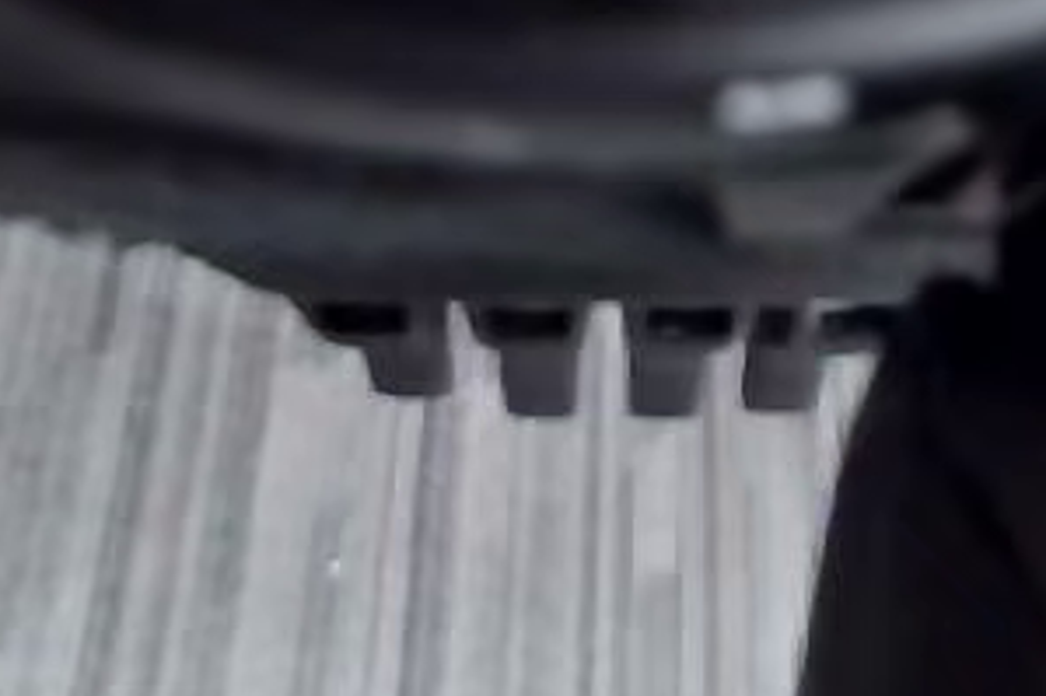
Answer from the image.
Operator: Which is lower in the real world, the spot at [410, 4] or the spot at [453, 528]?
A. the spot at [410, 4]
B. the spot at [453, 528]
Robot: B
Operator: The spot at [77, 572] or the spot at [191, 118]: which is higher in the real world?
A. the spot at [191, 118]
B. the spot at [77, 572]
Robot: A
